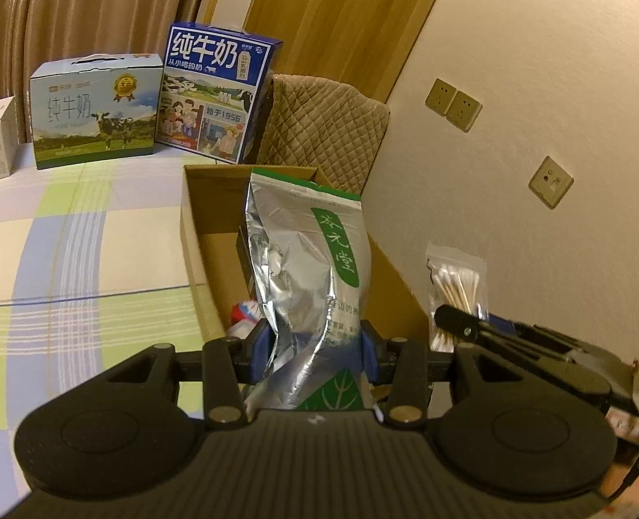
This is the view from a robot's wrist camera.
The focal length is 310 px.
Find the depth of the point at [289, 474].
about 4.5 cm
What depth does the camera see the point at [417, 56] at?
about 74.2 cm
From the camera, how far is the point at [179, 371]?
about 8.8 cm
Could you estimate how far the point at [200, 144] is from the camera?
about 60.5 cm
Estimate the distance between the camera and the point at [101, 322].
about 31.2 cm
